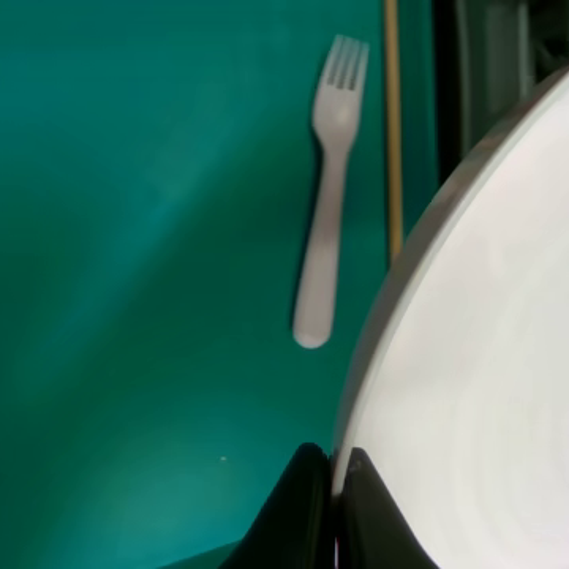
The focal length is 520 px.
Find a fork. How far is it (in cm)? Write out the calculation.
Position in the image: (342, 78)
Opposite edges: (305, 347), (346, 38)
Size in the image = √((346 − 305)² + (347 − 38)²) = 312 px
Real size ≈ 16.2 cm
Distance = focal length × real size / size in the image = 520 × 16.2 / 312 = 27.0 cm
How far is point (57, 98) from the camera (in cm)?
21.7
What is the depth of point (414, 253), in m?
0.083
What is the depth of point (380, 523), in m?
0.064
